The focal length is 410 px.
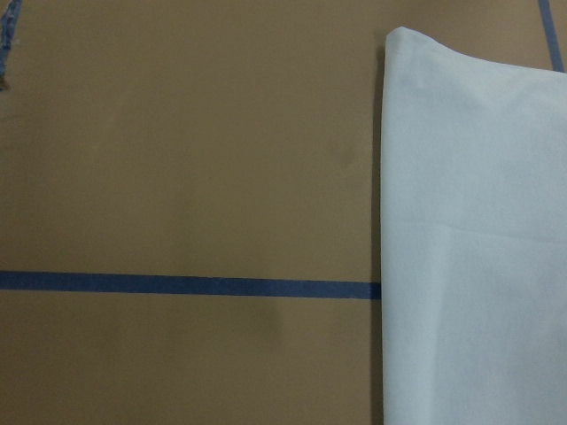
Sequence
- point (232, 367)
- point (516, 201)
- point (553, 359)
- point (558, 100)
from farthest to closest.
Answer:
1. point (558, 100)
2. point (516, 201)
3. point (553, 359)
4. point (232, 367)

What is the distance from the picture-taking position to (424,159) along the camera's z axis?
0.896 feet

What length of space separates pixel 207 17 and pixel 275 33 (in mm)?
48

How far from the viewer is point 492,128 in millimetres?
292

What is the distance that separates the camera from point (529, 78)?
312 mm

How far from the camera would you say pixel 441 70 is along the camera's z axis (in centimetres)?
29.8

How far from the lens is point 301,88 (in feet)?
0.918

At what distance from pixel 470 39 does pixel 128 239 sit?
0.943 ft

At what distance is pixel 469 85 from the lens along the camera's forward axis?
0.301 meters

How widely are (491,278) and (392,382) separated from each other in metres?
0.091

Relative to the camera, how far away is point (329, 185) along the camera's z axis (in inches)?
10.30

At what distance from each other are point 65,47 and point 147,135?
0.266ft

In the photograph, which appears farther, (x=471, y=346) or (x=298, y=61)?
(x=298, y=61)

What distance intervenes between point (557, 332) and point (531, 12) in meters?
0.252

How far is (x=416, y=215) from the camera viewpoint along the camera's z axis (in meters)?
0.258

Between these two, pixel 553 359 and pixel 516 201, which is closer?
pixel 553 359

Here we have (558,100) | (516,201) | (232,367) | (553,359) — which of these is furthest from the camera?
(558,100)

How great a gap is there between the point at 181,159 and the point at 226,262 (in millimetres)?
69

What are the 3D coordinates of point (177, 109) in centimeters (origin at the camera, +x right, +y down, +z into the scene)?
(-6.7, -6.7, 26.1)

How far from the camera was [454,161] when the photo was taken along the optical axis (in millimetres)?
277

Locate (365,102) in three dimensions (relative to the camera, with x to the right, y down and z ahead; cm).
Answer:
(5.6, -7.8, 28.5)

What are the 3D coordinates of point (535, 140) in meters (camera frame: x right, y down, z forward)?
(0.180, -0.054, 0.295)

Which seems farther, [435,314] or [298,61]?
[298,61]
